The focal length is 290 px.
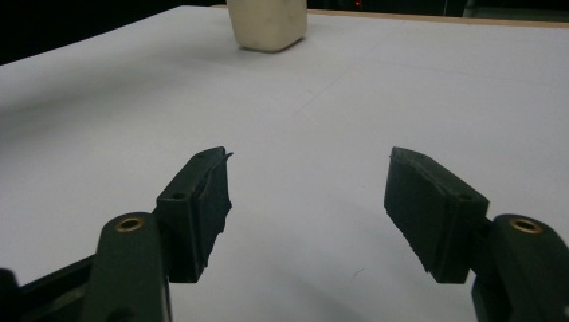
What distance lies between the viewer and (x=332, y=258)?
146 millimetres

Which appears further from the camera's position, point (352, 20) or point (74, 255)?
point (352, 20)

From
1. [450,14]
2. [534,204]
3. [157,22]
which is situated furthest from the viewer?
[450,14]

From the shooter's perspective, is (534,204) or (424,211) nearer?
(424,211)

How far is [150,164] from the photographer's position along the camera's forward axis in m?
0.222

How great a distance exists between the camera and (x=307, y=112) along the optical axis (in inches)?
9.91

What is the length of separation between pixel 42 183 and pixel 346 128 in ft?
0.778

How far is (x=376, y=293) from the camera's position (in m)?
0.131

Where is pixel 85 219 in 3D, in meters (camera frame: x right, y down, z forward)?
(-0.128, 0.037, 0.186)

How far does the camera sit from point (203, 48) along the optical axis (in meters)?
0.411

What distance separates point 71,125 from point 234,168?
194mm

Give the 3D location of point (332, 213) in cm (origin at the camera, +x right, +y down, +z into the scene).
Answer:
(2.8, 3.0, 16.7)

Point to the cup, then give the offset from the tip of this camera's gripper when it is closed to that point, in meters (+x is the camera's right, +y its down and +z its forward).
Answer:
(269, 26), offset (-0.026, -0.167, 0.227)

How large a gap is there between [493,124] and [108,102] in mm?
359

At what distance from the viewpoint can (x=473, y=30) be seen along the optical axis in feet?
1.153

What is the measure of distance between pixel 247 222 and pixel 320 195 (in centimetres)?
4.7

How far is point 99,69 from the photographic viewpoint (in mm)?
397

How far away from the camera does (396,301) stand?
5.01 inches
